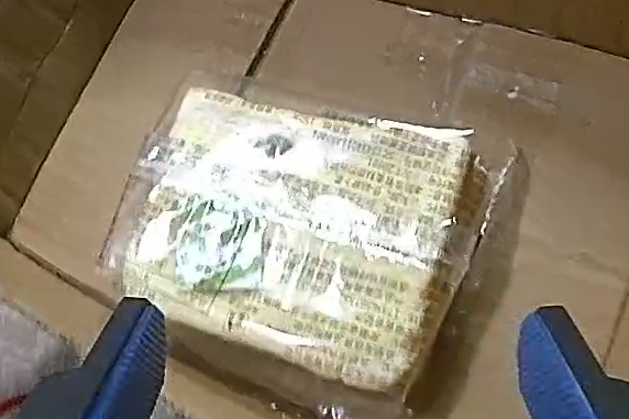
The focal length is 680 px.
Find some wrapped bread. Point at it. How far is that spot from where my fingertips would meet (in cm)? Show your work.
Where the fingertips would meet: pixel (340, 328), depth ~ 12.9 cm
Wrapped bread: pixel (306, 232), depth ~ 19.6 cm
Forward = object depth - fingertip depth = 19.6 - 12.9 = 6.7 cm
Right of the fingertips ~ -0.9 cm
Down from the fingertips ~ -1.0 cm
Total distance = sqrt(forward**2 + right**2 + down**2) = sqrt(6.7**2 + (-0.9)**2 + (-1.0)**2) = 6.8 cm
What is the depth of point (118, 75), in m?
0.285
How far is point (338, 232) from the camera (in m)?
0.193
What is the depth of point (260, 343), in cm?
19.0
